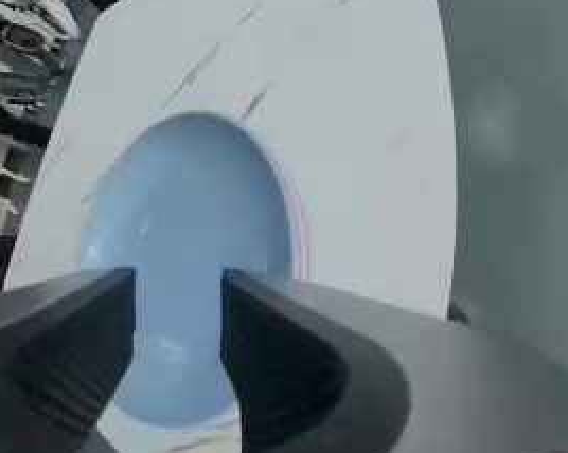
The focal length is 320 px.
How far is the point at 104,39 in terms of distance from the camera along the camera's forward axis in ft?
1.692

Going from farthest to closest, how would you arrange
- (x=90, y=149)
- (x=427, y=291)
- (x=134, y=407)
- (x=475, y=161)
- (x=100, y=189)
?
(x=475, y=161)
(x=90, y=149)
(x=100, y=189)
(x=134, y=407)
(x=427, y=291)

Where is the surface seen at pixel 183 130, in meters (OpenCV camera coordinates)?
(-0.087, -0.084, 0.266)

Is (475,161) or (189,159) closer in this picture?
(189,159)

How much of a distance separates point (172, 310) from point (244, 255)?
0.091 m

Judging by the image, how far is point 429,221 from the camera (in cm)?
21.0

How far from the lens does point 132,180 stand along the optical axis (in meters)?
0.308

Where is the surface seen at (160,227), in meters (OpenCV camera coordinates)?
(-0.120, 0.005, 0.307)

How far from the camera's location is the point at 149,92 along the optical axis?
38.5 centimetres

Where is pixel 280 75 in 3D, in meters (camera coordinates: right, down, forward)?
(0.003, -0.138, 0.280)

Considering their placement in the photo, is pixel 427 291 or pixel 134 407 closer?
pixel 427 291

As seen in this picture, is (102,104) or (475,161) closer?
(102,104)

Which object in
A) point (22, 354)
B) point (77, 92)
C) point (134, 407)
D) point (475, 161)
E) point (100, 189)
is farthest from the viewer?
point (475, 161)

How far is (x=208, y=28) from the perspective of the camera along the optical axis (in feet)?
1.123

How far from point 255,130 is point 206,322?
173 millimetres

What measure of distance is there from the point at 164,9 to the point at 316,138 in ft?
1.248

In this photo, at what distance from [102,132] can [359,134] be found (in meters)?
0.396

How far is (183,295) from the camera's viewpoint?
0.933 feet

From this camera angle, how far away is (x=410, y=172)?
21.9 centimetres

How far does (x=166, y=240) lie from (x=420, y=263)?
215mm

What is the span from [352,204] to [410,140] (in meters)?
0.058

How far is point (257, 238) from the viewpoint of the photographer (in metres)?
0.254

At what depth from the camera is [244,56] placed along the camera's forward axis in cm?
30.5
